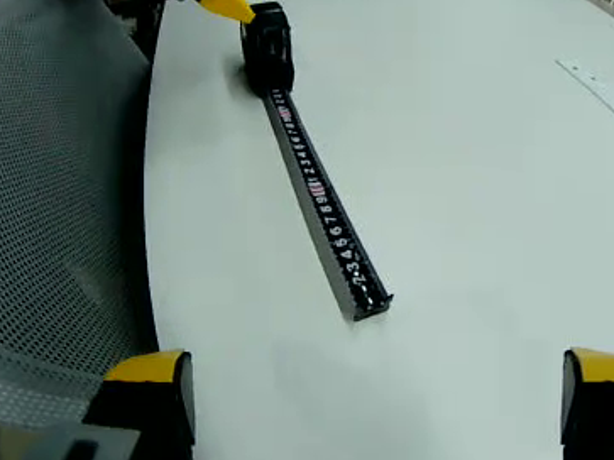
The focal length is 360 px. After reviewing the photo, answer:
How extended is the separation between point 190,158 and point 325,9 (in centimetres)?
36.2

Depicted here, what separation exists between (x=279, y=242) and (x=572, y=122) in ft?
1.22

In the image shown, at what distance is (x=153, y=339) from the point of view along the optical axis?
0.789 feet

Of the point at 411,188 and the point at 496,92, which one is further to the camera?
the point at 496,92

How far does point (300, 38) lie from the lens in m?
0.43

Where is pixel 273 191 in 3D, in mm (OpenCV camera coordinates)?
(-27, -30, 286)

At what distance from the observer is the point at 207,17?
0.49 m

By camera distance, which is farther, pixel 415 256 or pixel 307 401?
pixel 415 256

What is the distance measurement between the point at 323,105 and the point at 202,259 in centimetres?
19.6

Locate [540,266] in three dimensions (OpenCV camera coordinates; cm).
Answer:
(17.8, 3.3, 23.5)

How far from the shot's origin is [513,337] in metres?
0.21

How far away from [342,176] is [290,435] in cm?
20.1

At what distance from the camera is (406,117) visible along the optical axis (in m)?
0.33

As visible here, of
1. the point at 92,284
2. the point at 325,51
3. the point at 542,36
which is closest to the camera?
the point at 92,284

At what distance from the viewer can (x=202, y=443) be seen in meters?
0.18

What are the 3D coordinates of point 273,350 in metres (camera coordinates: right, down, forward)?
(-0.023, 0.076, 0.217)

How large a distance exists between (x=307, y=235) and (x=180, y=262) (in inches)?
3.83

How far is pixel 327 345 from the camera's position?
0.22m

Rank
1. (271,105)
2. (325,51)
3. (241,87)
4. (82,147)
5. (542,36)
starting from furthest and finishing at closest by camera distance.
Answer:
(542,36) → (325,51) → (241,87) → (271,105) → (82,147)

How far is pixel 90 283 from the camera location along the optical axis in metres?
0.21

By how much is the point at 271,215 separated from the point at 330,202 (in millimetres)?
47

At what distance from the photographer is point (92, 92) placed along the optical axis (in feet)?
0.96

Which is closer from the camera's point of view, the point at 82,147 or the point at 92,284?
the point at 92,284
